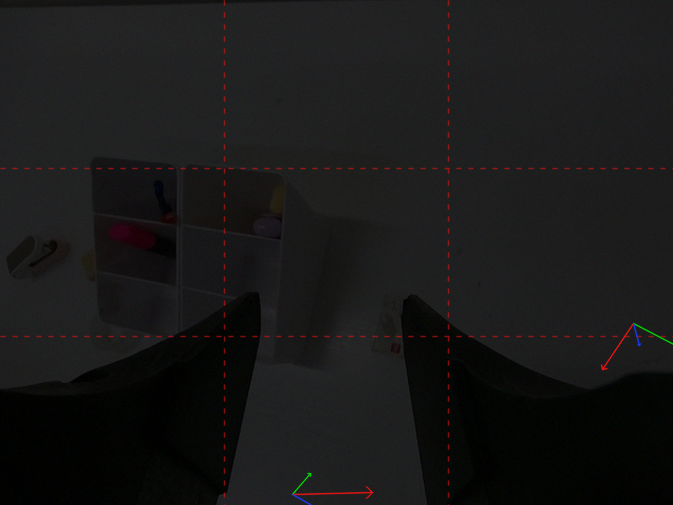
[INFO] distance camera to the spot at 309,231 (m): 0.374
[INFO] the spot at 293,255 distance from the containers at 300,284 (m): 0.037
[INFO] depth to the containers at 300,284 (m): 0.368
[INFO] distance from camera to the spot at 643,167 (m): 0.375
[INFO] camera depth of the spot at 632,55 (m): 0.404
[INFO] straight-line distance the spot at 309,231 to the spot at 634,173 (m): 0.303
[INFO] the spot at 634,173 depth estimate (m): 0.376
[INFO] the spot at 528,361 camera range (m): 0.359
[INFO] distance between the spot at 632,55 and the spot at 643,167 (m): 0.121
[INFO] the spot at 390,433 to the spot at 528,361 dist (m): 0.138
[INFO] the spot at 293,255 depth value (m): 0.342
